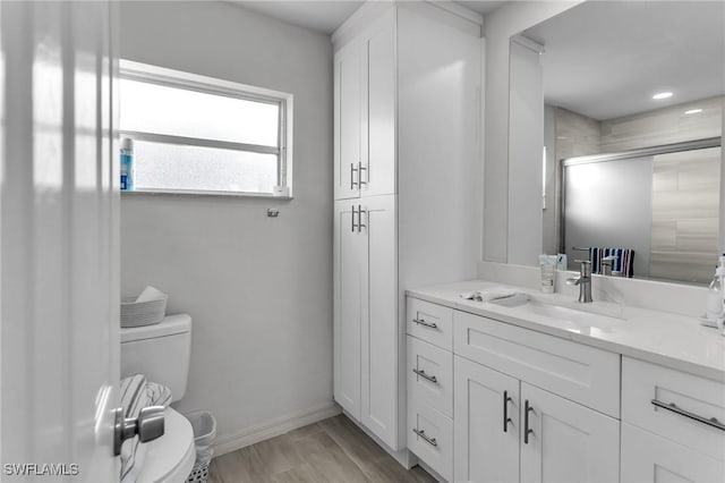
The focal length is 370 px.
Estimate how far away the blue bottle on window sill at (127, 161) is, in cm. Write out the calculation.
Endpoints: (126, 137), (126, 190)
True size ≈ 25.7 cm
Apparent size = 190 − 137 = 53 px
Distance = focal length × true size / apparent size = 370 × 25.7 / 53 = 179.4 cm
